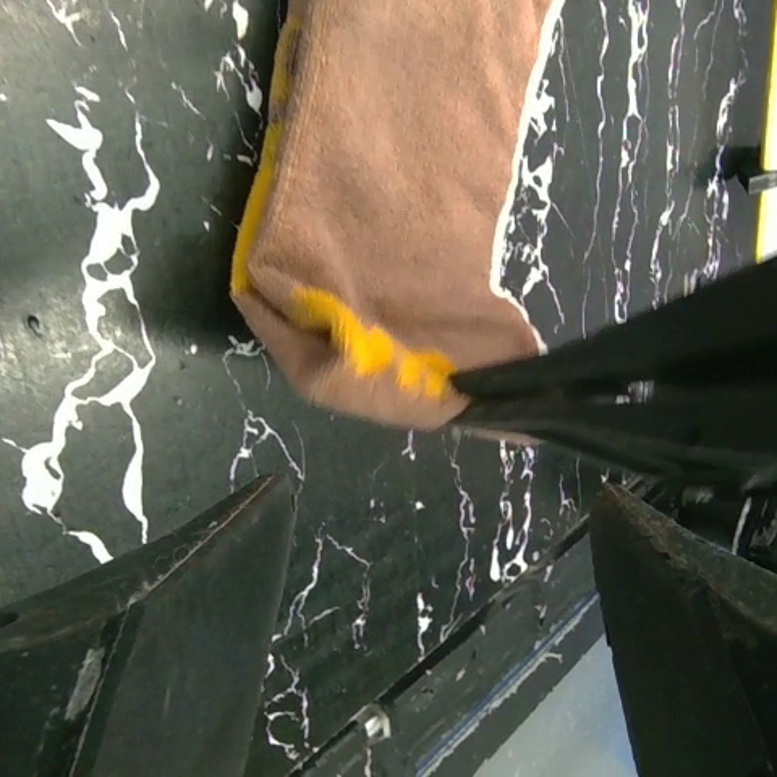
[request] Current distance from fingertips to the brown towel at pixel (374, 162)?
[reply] roughly 139 mm
